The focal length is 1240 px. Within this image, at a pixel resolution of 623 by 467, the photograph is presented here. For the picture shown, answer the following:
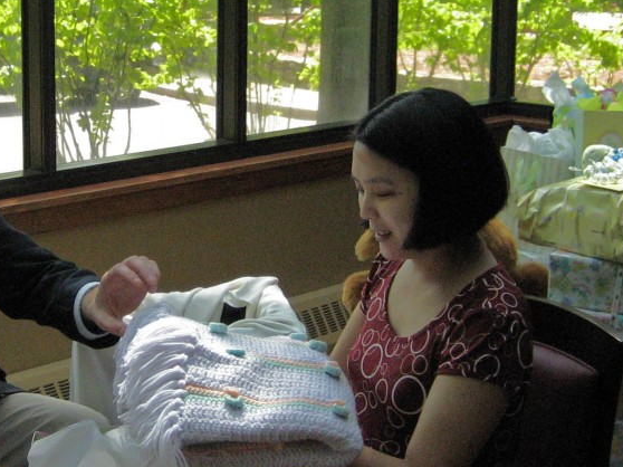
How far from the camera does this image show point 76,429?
1.76 metres

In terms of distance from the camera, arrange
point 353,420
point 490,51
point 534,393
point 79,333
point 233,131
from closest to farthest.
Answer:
1. point 353,420
2. point 534,393
3. point 79,333
4. point 233,131
5. point 490,51

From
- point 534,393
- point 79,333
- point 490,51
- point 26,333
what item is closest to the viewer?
point 534,393

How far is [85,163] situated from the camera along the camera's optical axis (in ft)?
11.7

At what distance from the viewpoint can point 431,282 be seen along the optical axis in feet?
6.19

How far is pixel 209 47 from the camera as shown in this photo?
12.9ft

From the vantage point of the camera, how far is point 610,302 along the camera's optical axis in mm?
2422

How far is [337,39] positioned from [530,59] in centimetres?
94

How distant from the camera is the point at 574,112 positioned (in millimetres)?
2995

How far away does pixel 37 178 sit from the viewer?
11.1 feet

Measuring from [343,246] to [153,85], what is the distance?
1.01 metres

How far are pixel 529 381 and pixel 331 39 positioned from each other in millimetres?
2749

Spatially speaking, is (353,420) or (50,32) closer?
(353,420)

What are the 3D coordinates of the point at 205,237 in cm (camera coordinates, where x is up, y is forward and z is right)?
(-1, 388, -33)

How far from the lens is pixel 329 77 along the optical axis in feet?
14.5

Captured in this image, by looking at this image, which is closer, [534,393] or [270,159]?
[534,393]

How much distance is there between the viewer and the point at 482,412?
171 cm

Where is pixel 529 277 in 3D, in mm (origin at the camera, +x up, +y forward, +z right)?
(-83, 2415, 410)

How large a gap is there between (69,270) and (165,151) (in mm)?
1469

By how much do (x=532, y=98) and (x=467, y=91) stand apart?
26 cm

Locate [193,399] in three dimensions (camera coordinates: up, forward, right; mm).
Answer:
(-201, 1498, -143)

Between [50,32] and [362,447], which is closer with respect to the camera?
[362,447]

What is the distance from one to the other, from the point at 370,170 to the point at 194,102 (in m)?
2.16
